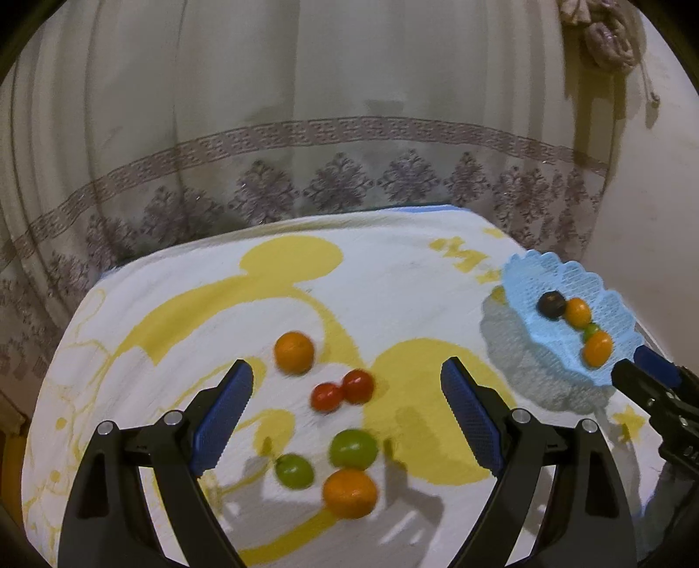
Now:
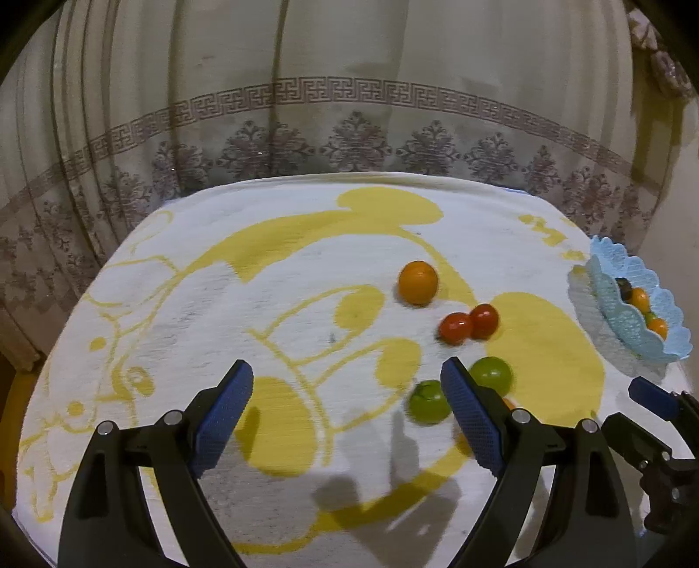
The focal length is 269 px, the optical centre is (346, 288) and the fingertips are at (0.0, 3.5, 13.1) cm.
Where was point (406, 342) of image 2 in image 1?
[282, 413]
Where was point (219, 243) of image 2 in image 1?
[139, 323]
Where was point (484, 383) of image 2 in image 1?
[341, 458]
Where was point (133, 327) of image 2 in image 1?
[83, 409]
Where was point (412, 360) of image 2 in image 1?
[286, 430]
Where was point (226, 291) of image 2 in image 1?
[141, 375]
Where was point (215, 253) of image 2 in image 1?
[135, 334]
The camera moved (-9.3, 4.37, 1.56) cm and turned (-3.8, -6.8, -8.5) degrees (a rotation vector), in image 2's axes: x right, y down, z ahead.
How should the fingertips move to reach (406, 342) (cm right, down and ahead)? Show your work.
Match in image 1: (282, 413)
Lens distortion: too large to triangulate
Estimated depth ≈ 21.1 cm
Right of the camera ≈ 4.9 cm
Down from the camera ≈ 4.4 cm
From the fingertips = (right, down, depth) - fingertips = (4.9, 4.4, 21.1) - (0.0, 3.5, 13.1) = (4.9, 0.9, 8.0) cm
Between the fingers? no
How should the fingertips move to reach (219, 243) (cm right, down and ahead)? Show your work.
Match in image 1: (139, 323)
Lens distortion: too large to triangulate
Estimated depth ≈ 28.8 cm
Right of the camera ≈ -15.0 cm
Down from the camera ≈ -5.3 cm
From the fingertips = (right, down, depth) - fingertips = (-15.0, -5.3, 28.8) - (0.0, 3.5, 13.1) = (-15.0, -8.8, 15.7) cm
Between the fingers? no
